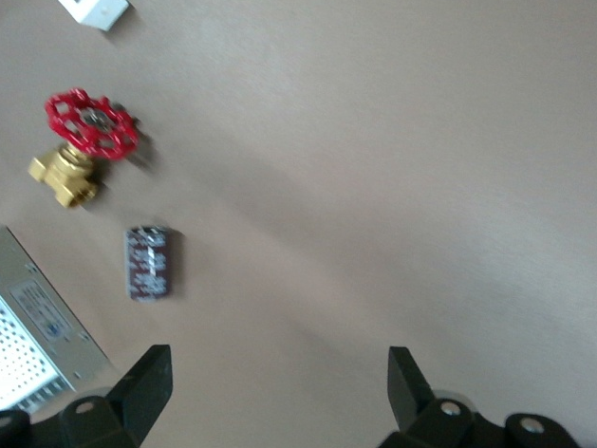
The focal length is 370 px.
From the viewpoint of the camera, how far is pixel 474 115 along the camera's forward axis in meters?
0.230

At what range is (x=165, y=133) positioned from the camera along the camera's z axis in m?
0.252

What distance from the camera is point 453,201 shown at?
241 millimetres

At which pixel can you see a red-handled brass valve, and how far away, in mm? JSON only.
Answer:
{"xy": [86, 138], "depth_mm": 214}

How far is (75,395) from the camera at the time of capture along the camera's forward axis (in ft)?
0.987

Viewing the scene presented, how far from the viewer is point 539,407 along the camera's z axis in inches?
10.33

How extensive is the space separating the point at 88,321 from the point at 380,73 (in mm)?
281

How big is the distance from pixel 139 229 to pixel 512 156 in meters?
0.250

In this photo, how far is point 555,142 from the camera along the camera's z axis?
0.748 ft

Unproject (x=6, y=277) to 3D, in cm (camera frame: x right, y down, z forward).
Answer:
(-20.4, 3.7, 25.6)

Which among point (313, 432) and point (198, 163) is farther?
point (313, 432)

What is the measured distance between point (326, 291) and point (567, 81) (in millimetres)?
202

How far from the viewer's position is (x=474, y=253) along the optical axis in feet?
0.808

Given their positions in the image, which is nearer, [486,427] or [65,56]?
[486,427]

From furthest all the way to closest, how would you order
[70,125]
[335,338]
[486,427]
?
[335,338], [70,125], [486,427]

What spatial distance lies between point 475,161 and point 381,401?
0.185 m

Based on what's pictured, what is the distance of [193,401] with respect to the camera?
0.953ft

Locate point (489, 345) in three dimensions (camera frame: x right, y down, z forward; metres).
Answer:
(0.136, 0.086, 0.257)
